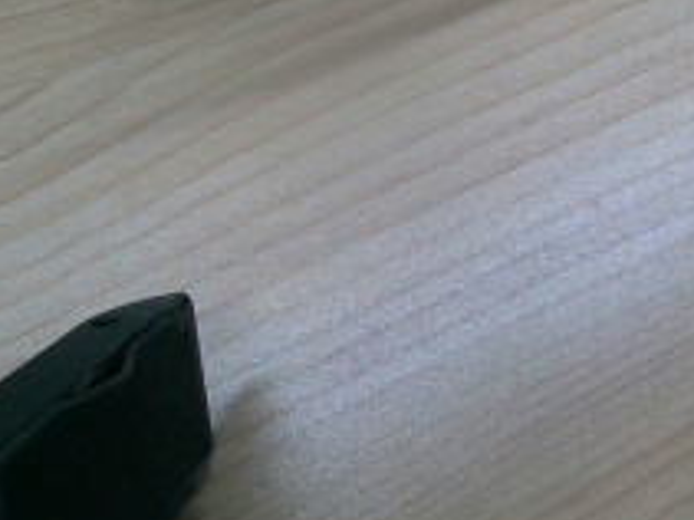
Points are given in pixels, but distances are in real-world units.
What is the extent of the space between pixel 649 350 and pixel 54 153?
10.3cm

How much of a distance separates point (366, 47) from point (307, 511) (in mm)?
82

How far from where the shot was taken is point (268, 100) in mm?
131

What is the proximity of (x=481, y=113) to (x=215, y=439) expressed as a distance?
0.223ft

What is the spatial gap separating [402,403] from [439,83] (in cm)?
5.8

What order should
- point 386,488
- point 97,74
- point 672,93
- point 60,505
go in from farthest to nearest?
1. point 97,74
2. point 672,93
3. point 386,488
4. point 60,505

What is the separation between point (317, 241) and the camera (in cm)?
11.6

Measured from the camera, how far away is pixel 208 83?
13.4 cm

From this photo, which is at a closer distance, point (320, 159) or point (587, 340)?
point (587, 340)

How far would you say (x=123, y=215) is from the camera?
0.12 m

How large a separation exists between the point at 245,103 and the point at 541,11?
2.25 inches

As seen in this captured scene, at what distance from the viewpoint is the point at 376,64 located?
0.13 m

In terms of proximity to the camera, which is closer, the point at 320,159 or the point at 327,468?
the point at 327,468

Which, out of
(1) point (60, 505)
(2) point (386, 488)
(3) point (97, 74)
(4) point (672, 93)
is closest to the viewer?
(1) point (60, 505)

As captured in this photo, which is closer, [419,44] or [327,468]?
[327,468]

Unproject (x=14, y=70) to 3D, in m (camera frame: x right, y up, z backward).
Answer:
(-0.059, 0.034, -0.143)

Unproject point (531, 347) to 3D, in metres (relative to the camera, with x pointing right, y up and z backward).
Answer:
(0.027, -0.013, -0.102)

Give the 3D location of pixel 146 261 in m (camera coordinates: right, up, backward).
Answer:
(-0.030, 0.000, -0.119)

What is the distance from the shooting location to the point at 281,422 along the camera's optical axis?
4.05 inches

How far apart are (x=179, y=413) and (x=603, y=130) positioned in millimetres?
80

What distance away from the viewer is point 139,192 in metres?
0.13

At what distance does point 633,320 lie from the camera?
0.10 m

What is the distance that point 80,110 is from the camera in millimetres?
136
